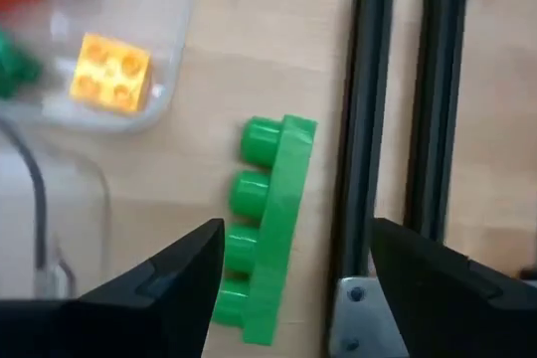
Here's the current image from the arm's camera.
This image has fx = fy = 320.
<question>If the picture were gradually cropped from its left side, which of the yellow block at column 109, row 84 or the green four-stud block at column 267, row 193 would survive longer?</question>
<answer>the green four-stud block</answer>
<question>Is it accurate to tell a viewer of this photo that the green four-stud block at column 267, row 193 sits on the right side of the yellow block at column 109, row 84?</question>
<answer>yes</answer>
